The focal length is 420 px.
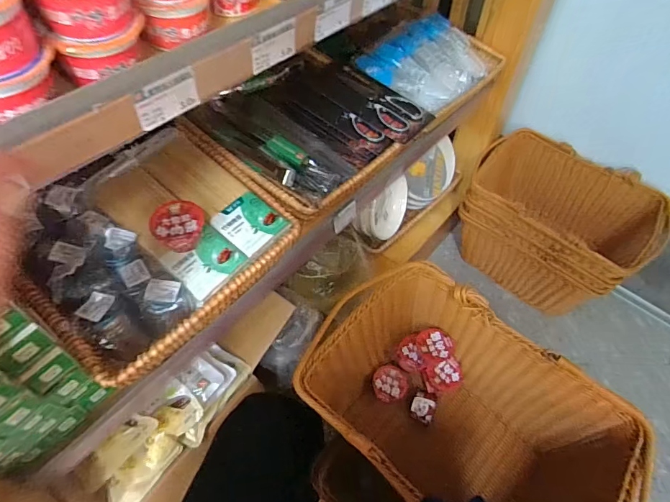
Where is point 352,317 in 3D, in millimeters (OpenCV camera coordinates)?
(31, 115, 720)

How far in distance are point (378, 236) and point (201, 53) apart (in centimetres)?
87.0

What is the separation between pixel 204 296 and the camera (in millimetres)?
573

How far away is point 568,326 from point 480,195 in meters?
0.53

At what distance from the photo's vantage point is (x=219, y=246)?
24.06 inches

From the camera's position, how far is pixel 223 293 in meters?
0.59

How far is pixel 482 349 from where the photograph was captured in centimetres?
76.3

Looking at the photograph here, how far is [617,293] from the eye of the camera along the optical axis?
4.165 ft

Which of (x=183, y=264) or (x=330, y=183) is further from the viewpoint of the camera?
(x=330, y=183)

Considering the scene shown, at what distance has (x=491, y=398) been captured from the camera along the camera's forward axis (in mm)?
832

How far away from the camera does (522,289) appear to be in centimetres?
131.8

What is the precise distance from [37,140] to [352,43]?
0.82 m

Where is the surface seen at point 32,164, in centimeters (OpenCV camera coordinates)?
(-22.5, -6.5, 32.2)

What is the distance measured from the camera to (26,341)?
0.41 metres

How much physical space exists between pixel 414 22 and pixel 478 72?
19.0cm

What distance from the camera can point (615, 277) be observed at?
1013 mm

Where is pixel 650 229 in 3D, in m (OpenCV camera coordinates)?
(0.883, -0.061, 1.136)

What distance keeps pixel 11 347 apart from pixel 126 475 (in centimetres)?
37.5

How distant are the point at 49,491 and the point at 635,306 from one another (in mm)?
1457

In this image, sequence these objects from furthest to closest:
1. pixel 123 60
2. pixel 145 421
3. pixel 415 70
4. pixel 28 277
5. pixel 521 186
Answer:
pixel 521 186 > pixel 415 70 > pixel 145 421 > pixel 28 277 > pixel 123 60

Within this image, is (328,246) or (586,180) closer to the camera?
(328,246)

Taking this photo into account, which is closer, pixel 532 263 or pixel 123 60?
pixel 123 60

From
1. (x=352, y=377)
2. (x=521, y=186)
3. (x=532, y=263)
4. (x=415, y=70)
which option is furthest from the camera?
(x=521, y=186)
